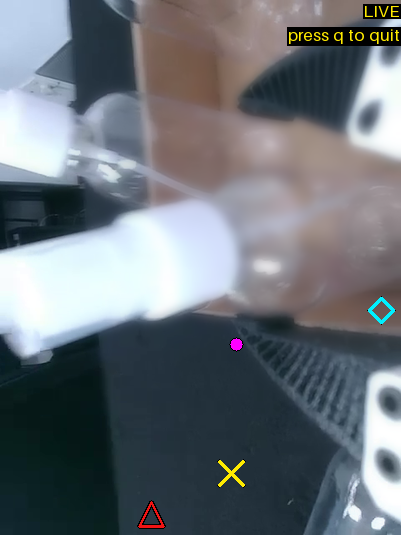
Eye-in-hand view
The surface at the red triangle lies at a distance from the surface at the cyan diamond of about 0.289 m.
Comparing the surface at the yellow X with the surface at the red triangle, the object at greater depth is the surface at the red triangle.
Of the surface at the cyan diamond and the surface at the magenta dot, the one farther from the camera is the surface at the magenta dot.
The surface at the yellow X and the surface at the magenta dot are 0.088 m apart.
